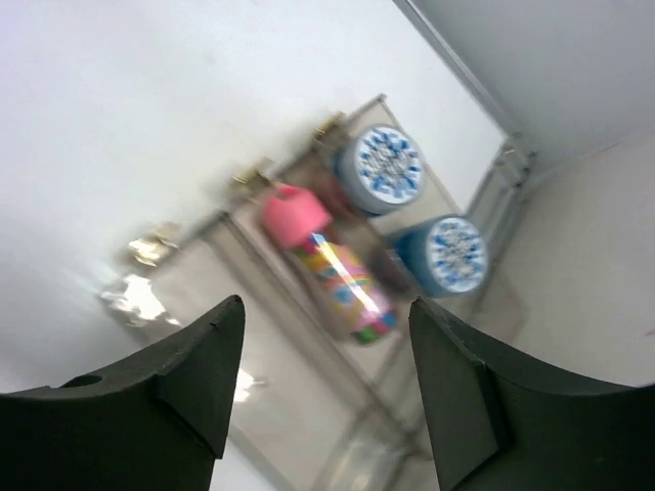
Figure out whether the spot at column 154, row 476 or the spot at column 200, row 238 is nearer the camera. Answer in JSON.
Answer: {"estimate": "spot at column 154, row 476"}
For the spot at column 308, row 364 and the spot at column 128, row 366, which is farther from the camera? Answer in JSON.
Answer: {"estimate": "spot at column 308, row 364"}
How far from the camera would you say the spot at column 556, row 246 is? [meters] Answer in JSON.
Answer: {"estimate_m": 0.430}
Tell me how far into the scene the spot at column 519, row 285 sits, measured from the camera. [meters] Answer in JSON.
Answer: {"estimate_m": 0.430}
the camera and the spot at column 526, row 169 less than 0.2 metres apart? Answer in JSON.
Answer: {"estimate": false}
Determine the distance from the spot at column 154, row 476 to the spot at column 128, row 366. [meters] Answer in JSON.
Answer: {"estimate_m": 0.023}
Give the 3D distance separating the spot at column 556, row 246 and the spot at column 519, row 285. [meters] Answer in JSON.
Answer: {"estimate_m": 0.059}
